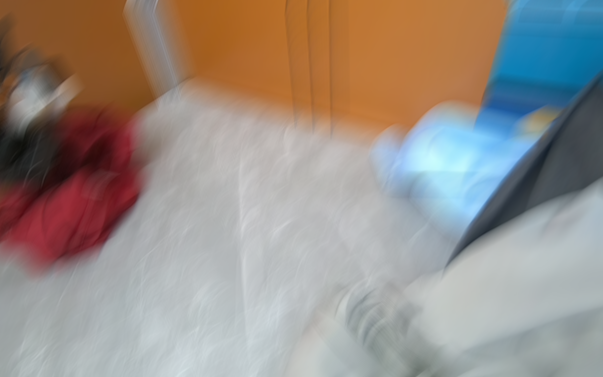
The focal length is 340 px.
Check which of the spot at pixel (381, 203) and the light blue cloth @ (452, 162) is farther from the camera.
The spot at pixel (381, 203)
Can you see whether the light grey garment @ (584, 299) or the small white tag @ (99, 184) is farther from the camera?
The small white tag
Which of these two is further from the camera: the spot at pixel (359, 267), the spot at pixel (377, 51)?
The spot at pixel (377, 51)
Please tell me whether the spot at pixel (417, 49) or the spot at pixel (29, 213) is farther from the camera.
The spot at pixel (417, 49)
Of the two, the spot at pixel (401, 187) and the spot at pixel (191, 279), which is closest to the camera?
The spot at pixel (191, 279)
